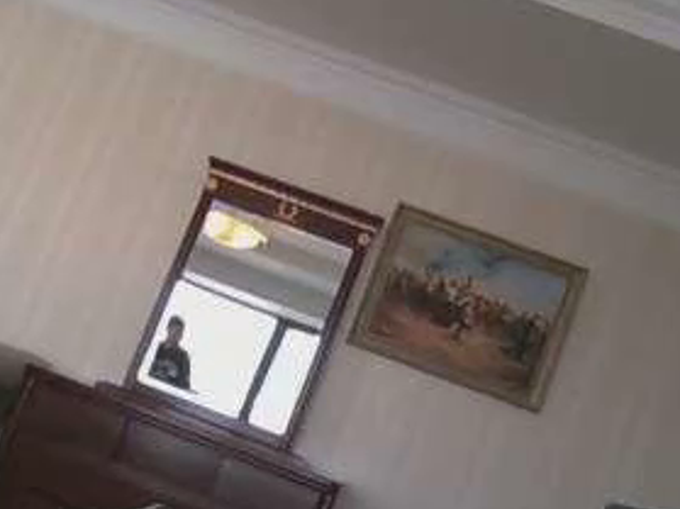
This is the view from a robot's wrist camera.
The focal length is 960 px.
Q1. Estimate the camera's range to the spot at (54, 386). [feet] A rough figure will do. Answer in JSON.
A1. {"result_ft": 11}

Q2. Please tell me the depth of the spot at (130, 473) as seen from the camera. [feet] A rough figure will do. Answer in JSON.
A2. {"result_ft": 11}

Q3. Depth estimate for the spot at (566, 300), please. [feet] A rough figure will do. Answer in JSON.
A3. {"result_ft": 13}

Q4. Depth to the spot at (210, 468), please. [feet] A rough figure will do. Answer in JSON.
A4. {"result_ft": 11}

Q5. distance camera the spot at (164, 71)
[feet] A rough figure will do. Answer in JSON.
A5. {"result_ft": 13}

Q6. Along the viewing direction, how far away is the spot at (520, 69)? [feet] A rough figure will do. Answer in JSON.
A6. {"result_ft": 12}

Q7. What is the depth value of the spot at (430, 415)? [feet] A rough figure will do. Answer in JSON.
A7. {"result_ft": 12}

